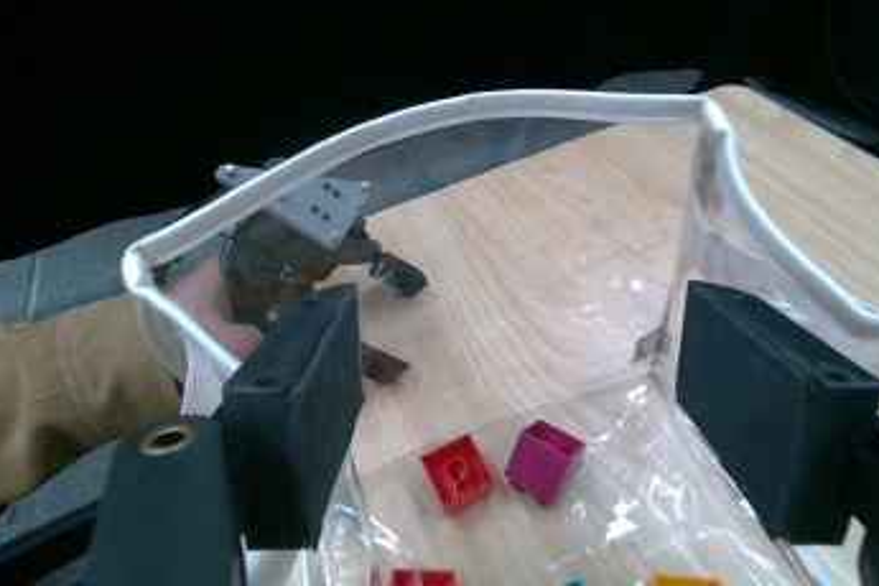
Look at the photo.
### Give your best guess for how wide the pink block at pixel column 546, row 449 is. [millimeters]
28 millimeters

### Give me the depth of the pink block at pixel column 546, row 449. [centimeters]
29.8 centimeters

